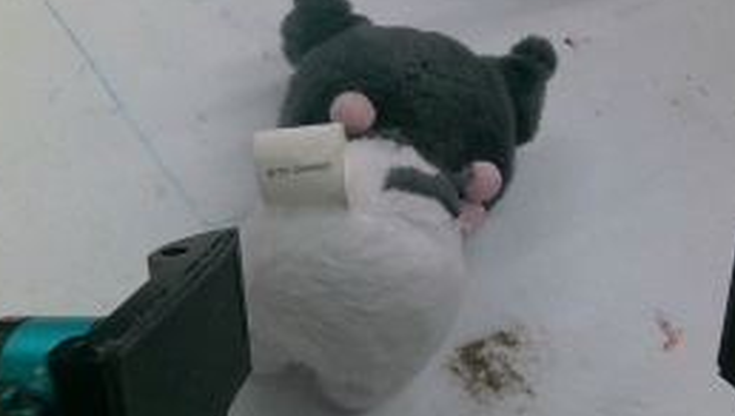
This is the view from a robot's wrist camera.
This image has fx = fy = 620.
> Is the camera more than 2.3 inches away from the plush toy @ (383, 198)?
yes
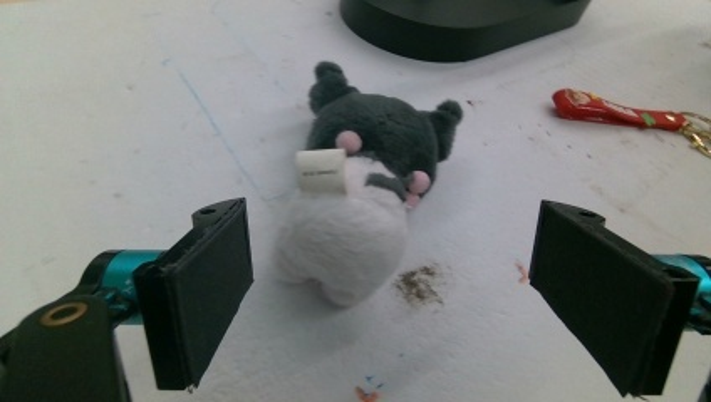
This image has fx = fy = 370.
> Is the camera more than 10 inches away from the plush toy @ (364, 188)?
no
